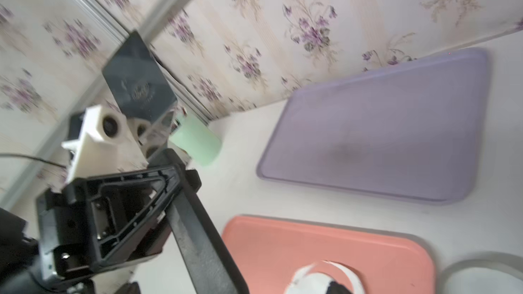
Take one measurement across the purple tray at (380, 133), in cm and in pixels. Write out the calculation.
Real size ≈ 38.4 cm
Opposite edges: (288, 101), (481, 130)
Size in pixels = √((481 - 288)² + (130 - 101)²) = 195 px
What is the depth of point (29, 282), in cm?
19.8
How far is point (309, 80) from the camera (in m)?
0.646
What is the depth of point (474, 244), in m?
0.273
